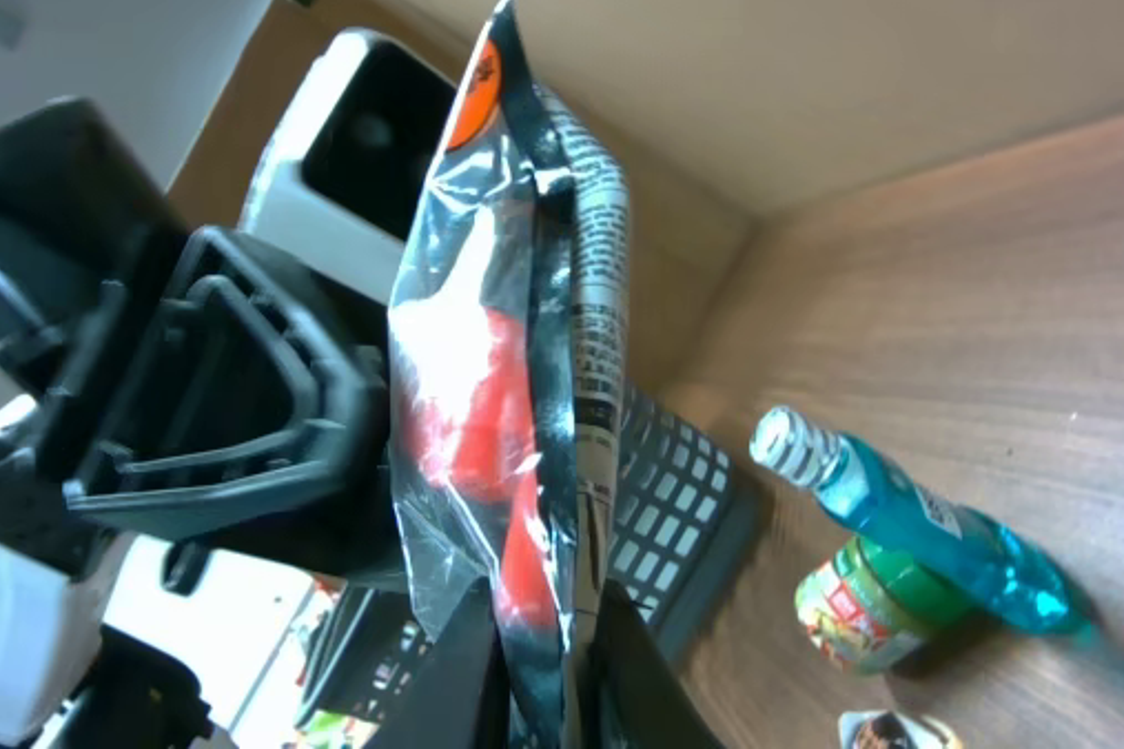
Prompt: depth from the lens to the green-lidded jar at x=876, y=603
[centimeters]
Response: Approx. 39.8 centimeters

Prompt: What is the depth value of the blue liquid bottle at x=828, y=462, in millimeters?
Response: Approx. 350 millimeters

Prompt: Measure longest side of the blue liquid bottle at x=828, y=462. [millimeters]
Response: Approx. 183 millimeters

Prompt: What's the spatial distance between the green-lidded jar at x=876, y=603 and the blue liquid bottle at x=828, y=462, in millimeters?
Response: Approx. 110 millimeters

